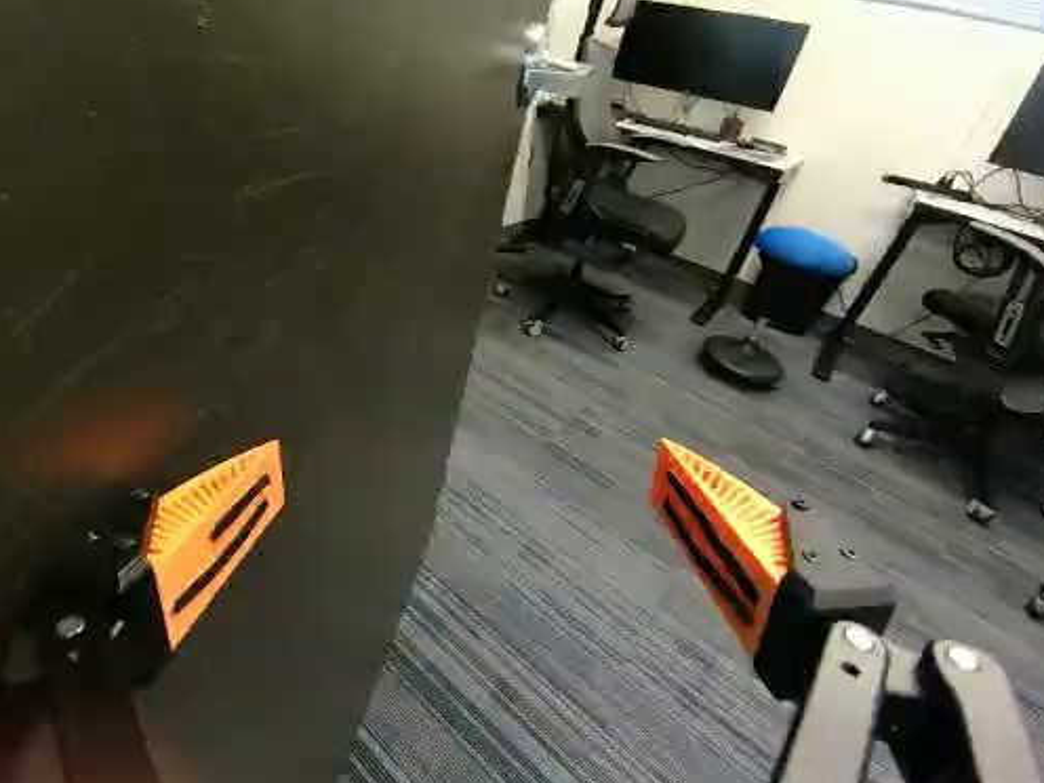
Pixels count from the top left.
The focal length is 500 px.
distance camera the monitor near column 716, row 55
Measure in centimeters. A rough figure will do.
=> 232 cm, roughly.
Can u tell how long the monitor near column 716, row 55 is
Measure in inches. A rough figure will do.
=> Best guess, 31 in.
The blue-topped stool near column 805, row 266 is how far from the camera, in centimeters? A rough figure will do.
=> The blue-topped stool near column 805, row 266 sits about 170 cm away.
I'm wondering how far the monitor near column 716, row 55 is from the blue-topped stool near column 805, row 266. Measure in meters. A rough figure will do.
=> That's roughly 1.24 m.
